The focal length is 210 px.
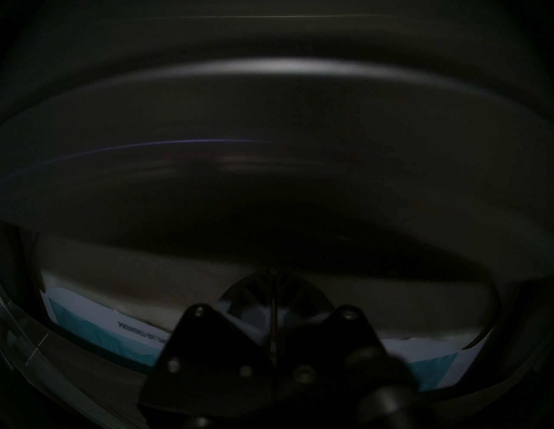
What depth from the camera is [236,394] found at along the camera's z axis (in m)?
0.046

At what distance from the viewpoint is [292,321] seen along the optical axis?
0.253ft

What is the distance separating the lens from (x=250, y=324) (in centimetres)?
7.8

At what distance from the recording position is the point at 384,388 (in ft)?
0.148

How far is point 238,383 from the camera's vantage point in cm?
5.0

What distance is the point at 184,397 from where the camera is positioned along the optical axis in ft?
0.146

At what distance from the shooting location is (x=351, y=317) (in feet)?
0.242

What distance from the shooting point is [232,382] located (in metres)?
0.050

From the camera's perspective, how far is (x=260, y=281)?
0.100 m
